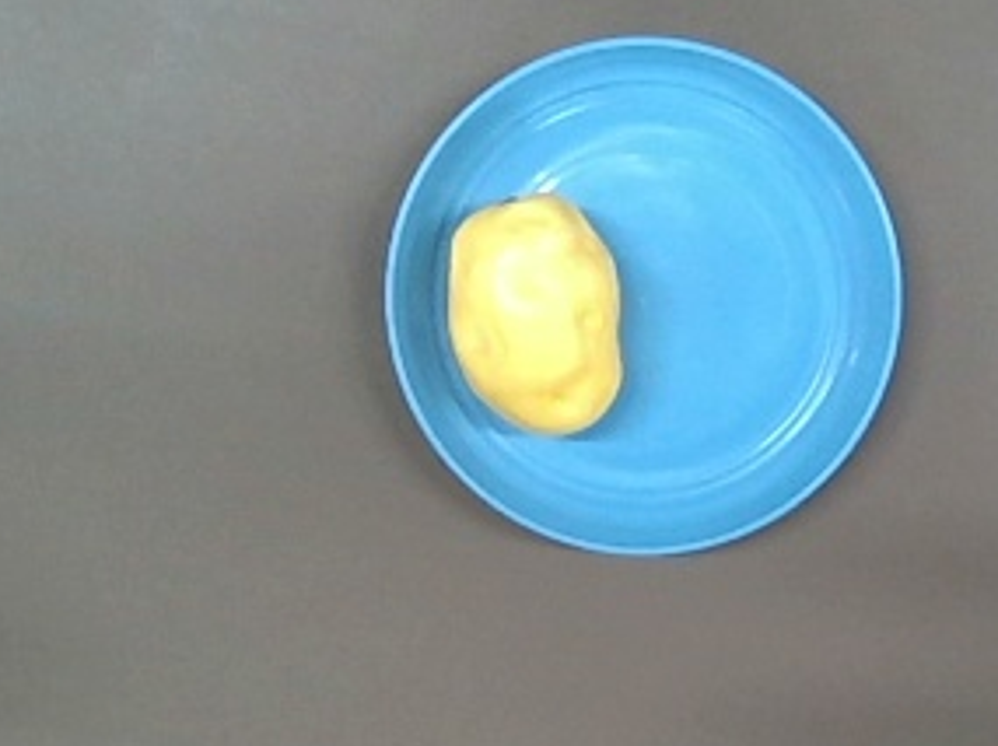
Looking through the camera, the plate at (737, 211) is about 54.0cm away.
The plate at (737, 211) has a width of 20.1cm.
